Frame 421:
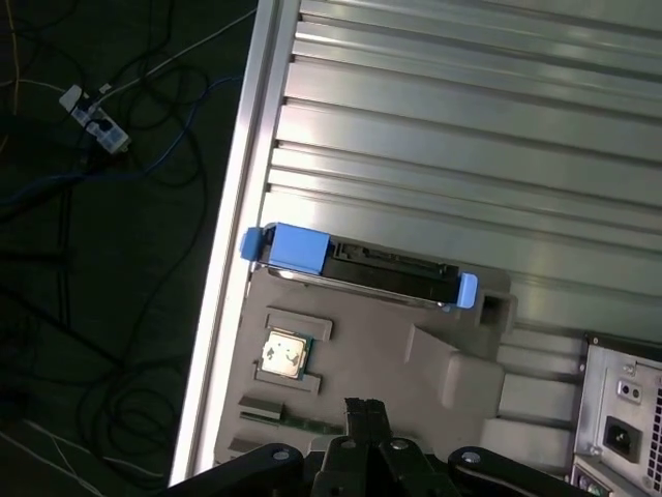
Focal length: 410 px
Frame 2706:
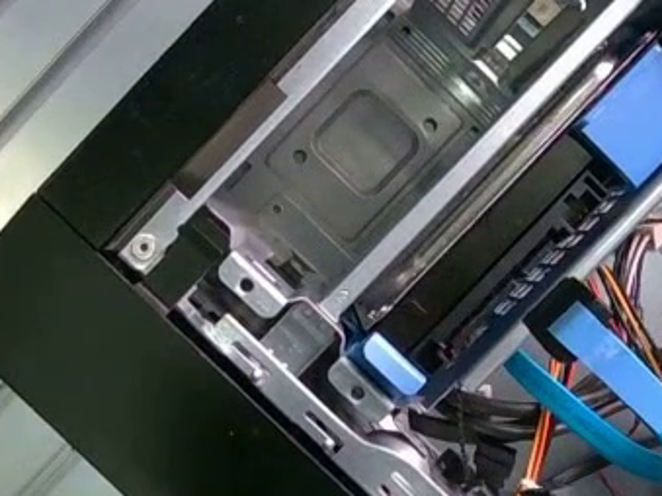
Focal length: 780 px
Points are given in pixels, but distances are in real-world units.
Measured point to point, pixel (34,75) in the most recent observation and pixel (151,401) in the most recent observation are 22.9 cm apart.
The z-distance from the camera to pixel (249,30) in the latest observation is 16.6 cm.
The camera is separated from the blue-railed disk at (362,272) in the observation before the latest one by 20.1 cm.
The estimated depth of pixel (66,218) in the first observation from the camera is 118.3 cm.
